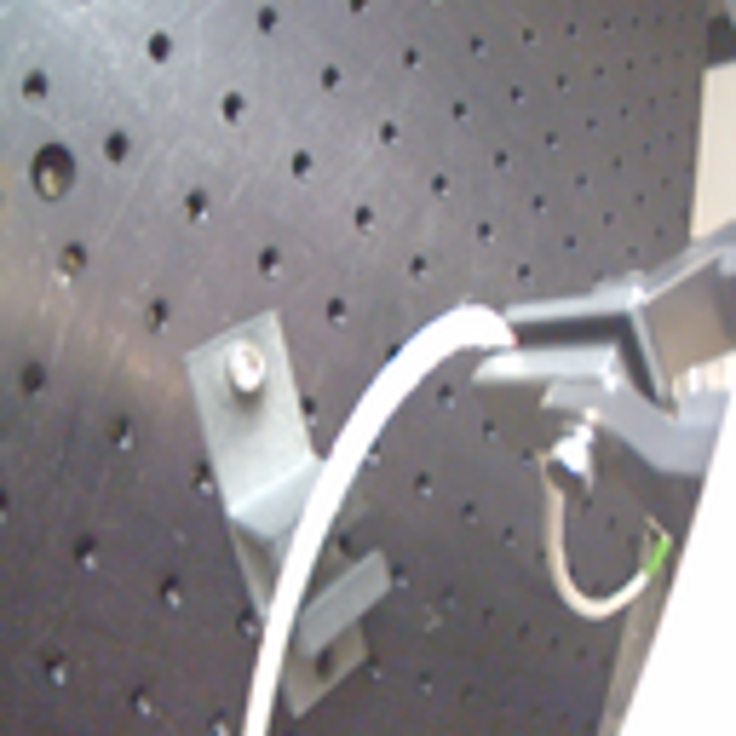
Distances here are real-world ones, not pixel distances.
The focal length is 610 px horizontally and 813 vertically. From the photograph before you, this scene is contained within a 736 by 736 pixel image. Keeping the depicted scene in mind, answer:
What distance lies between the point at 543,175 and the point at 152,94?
6.44 inches

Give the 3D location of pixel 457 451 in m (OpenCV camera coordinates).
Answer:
(0.030, 0.021, 0.216)

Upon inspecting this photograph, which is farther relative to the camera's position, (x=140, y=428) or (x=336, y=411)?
(x=336, y=411)

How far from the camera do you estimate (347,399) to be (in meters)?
0.188

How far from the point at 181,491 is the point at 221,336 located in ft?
0.111

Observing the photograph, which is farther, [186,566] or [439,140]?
[439,140]

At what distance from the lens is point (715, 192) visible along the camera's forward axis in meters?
1.187

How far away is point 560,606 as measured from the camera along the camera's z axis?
0.257 m

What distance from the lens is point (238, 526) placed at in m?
0.159

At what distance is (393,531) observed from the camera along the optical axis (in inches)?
7.86

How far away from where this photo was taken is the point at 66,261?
0.466 ft

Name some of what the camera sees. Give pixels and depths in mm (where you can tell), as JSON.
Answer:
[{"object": "cord", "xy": [342, 457]}, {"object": "fixture", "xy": [267, 434], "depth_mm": 169}]

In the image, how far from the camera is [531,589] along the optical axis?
0.244 m

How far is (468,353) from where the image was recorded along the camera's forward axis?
219 millimetres

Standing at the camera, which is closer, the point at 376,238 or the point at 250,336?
the point at 250,336

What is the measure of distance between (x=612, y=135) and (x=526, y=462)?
13.8cm

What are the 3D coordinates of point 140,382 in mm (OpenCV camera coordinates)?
(-60, 2, 150)

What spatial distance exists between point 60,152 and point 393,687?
16.6cm
